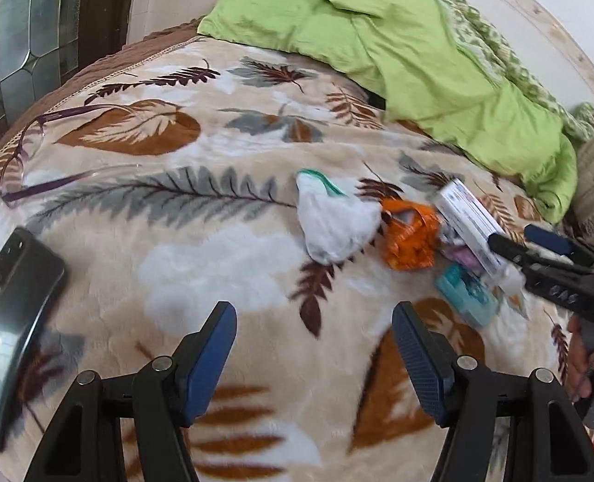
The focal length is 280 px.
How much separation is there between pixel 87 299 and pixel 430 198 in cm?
40.6

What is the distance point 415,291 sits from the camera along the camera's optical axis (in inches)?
9.84

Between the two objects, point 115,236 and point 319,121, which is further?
point 319,121

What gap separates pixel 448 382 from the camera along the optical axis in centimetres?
6.7

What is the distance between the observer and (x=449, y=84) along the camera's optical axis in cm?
46.0

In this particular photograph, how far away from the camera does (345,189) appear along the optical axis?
30.8cm

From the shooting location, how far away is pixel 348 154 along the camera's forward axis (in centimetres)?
34.2

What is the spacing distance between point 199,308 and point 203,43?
54.8 cm

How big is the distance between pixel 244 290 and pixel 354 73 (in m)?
0.48

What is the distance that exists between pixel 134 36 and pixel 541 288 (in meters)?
1.19

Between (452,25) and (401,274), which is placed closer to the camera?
(401,274)

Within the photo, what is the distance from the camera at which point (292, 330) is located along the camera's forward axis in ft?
0.61

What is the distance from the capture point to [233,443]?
0.13 metres

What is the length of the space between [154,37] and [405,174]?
1.964ft

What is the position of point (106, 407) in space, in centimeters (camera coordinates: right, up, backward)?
(-5.9, -5.1, -6.1)

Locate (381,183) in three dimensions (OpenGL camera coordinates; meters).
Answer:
(0.105, 0.072, -0.339)

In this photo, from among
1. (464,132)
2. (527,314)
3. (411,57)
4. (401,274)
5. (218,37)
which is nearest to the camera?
(401,274)

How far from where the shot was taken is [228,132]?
11.93 inches

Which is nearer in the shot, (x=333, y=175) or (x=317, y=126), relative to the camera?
(x=333, y=175)

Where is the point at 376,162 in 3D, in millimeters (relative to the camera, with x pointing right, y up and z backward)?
(108, 108, -369)

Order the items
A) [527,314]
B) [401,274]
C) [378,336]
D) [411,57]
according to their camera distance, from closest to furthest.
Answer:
[378,336], [401,274], [527,314], [411,57]

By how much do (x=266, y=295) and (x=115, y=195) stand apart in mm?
149

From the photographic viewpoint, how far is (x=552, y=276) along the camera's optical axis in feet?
0.43
